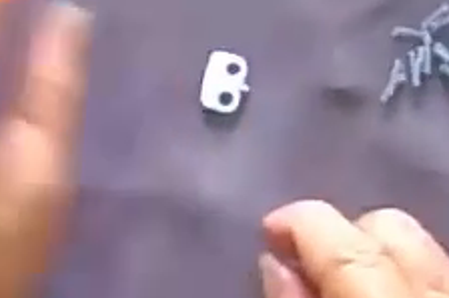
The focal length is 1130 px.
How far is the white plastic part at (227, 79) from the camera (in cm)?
36.2
